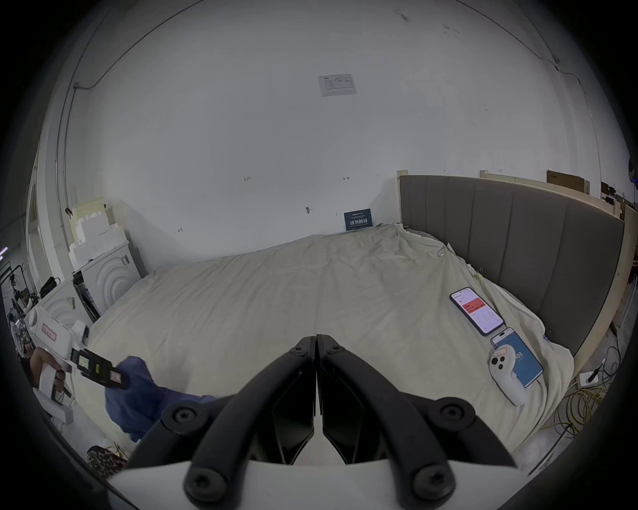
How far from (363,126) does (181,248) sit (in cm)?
155.2

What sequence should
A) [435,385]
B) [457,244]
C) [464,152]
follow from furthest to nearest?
[464,152], [457,244], [435,385]

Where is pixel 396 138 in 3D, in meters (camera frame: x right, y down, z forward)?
(0.491, -0.744, 0.990)

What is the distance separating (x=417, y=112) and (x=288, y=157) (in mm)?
921

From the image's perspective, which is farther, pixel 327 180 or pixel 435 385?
pixel 327 180

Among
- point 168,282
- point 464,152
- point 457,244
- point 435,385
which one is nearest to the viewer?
point 435,385

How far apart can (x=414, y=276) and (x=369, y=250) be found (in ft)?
0.920

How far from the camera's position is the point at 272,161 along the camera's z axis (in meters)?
1.036

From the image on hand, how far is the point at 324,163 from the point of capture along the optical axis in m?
1.052

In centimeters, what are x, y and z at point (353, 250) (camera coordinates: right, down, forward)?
(15.2, -2.4, 84.2)

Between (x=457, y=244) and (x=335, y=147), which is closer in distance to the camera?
(x=457, y=244)

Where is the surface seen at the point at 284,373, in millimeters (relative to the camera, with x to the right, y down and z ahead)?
(-14, 48, 67)

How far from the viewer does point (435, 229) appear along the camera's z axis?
708 mm

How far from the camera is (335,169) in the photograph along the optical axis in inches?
42.10

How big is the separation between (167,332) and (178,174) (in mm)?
1098

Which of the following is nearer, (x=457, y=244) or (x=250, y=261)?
(x=457, y=244)

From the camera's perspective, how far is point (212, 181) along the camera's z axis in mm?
1057

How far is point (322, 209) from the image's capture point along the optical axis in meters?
1.158

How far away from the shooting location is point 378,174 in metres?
1.082

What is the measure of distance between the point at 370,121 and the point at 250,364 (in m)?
1.315

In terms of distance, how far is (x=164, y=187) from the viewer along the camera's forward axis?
1036 mm

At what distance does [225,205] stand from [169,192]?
0.509m

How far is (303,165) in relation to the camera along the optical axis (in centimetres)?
105.3
